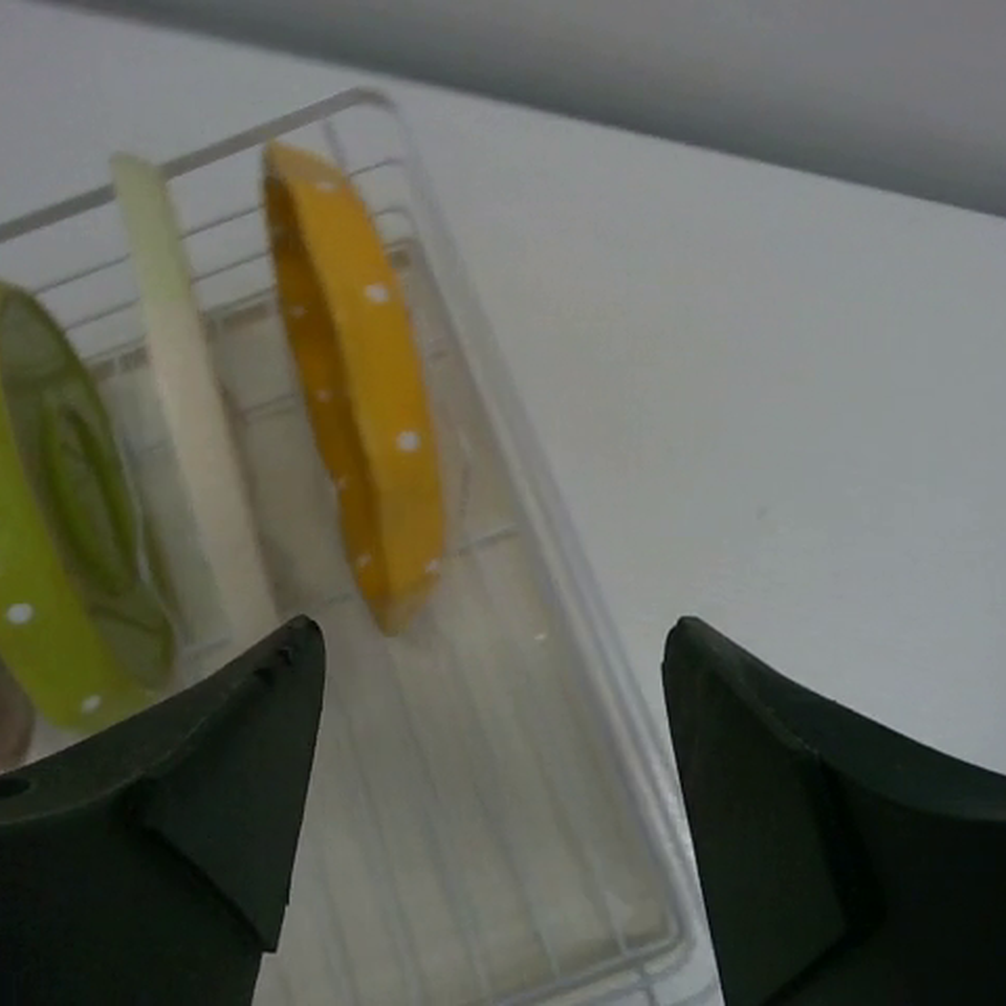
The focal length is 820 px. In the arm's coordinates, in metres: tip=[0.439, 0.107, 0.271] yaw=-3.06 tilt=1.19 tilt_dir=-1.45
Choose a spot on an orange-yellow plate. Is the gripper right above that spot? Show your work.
Orange-yellow plate: at (357, 357)
Going straight down, the gripper lands at: (546, 747)
Gap right in the image ≈ -0.045 m
Gap up in the image ≈ 0.098 m
Image right, in the arm's axes = (cos(yaw), sin(yaw)) = (cos(-3.06), sin(-3.06)) = (-0.997, -0.082)
Image up, in the arm's axes = (-sin(yaw), cos(yaw)) = (0.082, -0.997)
Move = gap right · image right + gap up · image up = -0.045 · (-0.997, -0.082) + 0.098 · (0.082, -0.997) = (0.053, -0.094) m
Goal = tip + move = (0.439, 0.107) + (0.053, -0.094) = (0.492, 0.013) m
Length of the move = √(0.053² + (-0.094)²) = 0.108 m
Lined up (within 0.02 m)? 0.108 ≥ 0.02, so no
